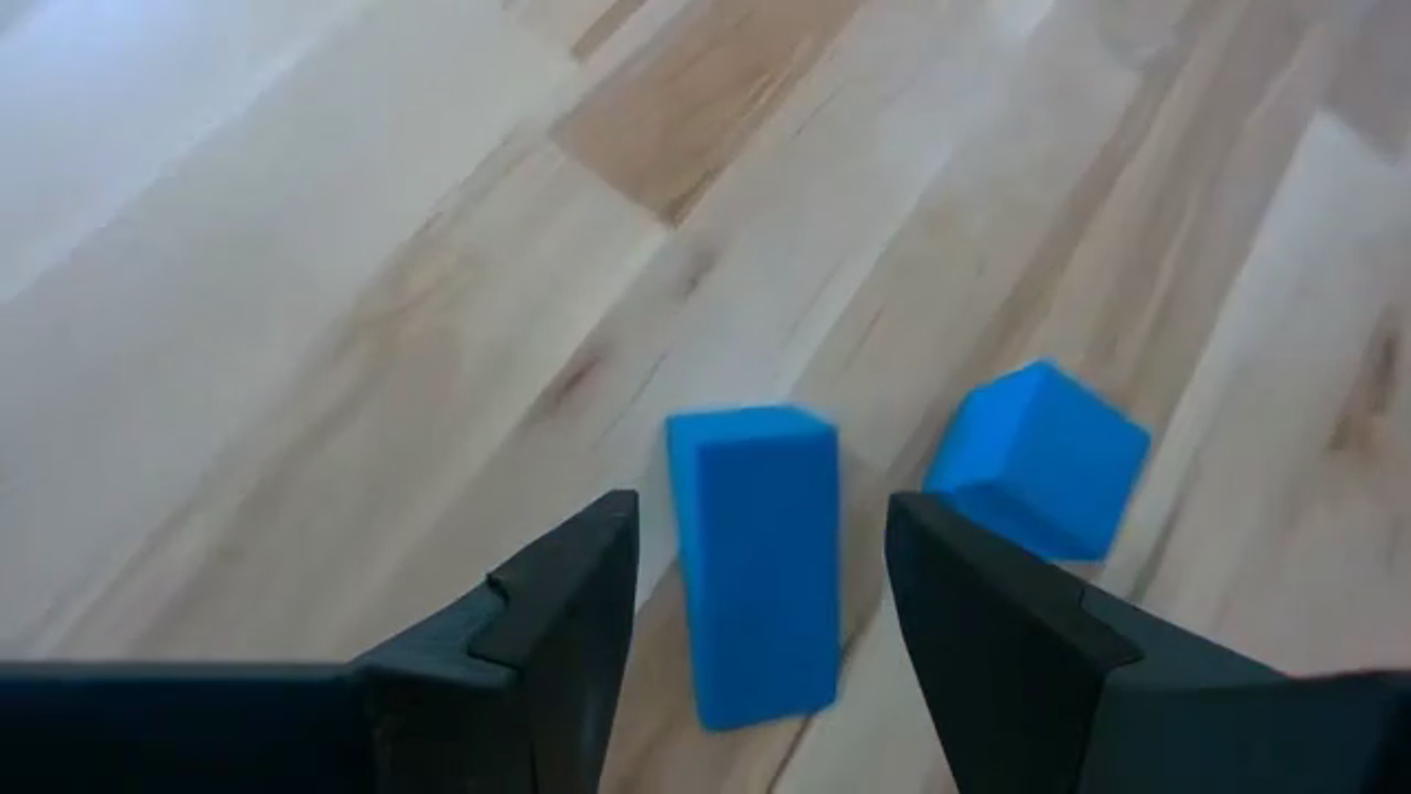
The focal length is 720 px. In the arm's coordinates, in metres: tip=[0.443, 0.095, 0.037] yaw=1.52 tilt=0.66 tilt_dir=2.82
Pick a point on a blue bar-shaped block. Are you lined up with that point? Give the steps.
Blue bar-shaped block: pixel (752, 561)
Spot straight below the gripper: (732, 545)
Error right in the image ≈ 0.004 m
Error up in the image ≈ -0.003 m
Image right, in the arm's axes = (cos(yaw), sin(yaw)) = (cos(1.52), sin(1.52)) = (0.051, 0.999)
Image up, in the arm's axes = (-sin(yaw), cos(yaw)) = (-0.999, 0.051)
Move = error right × image right + error up × image up = 0.004 × (0.051, 0.999) + (-0.003) × (-0.999, 0.051) = (0.003, 0.004) m
Goal = tip + move = (0.443, 0.095) + (0.003, 0.004) = (0.446, 0.099) m
Length of the move = √(0.003² + 0.004²) = 0.005 m
Lined up (within 0.02 m)? 0.005 < 0.02, so yes
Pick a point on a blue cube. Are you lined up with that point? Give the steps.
Blue cube: pixel (1037, 459)
Spot straight below the gripper: (732, 545)
Error right in the image ≈ 0.059 m
Error up in the image ≈ 0.016 m
Image right, in the arm's axes = (cos(yaw), sin(yaw)) = (cos(1.52), sin(1.52)) = (0.051, 0.999)
Image up, in the arm's axes = (-sin(yaw), cos(yaw)) = (-0.999, 0.051)
Move = error right × image right + error up × image up = 0.059 × (0.051, 0.999) + 0.016 × (-0.999, 0.051) = (-0.013, 0.060) m
Goal = tip + move = (0.443, 0.095) + (-0.013, 0.060) = (0.430, 0.155) m
Length of the move = √((-0.013)² + 0.060²) = 0.061 m
Lined up (within 0.02 m)? 0.061 ≥ 0.02, so no
